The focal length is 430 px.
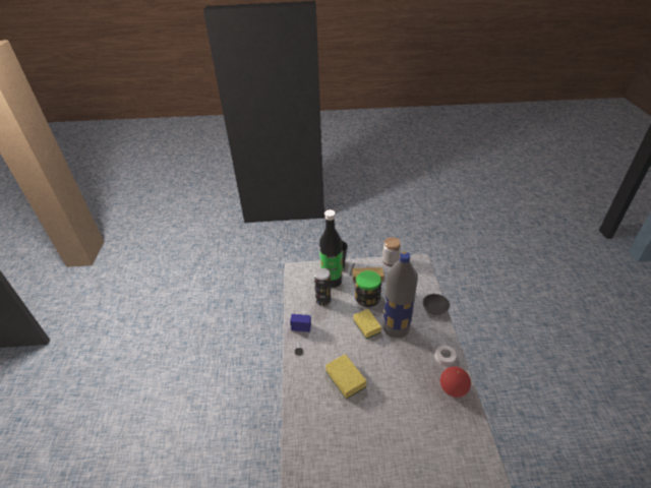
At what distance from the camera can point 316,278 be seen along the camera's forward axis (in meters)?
1.382

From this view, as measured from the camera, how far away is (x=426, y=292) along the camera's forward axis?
149.8cm

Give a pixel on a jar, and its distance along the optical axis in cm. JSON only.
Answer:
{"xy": [368, 289], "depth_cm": 139.7}

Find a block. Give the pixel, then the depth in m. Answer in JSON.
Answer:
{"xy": [300, 322], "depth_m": 1.356}

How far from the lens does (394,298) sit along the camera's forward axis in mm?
1245

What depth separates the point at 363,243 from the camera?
9.731 feet

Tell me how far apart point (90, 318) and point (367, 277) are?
1902mm

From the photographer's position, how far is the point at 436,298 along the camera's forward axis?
1.457 metres

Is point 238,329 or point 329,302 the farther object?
point 238,329

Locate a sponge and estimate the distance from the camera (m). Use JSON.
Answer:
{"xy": [367, 323], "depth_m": 1.363}

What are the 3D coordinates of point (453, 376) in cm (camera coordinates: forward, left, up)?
(116.3, -34.3, -35.7)

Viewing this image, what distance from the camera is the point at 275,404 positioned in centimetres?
208.3

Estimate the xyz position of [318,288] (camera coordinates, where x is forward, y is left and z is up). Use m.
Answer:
(1.406, 0.022, -0.144)

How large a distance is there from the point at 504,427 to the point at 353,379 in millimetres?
1144

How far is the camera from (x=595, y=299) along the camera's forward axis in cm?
252.2

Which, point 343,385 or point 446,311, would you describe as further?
point 446,311

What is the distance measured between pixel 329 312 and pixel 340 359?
212 mm

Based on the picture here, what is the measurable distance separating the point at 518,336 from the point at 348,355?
1428 millimetres

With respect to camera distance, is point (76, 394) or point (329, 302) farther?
point (76, 394)

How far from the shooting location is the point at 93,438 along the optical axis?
1981mm
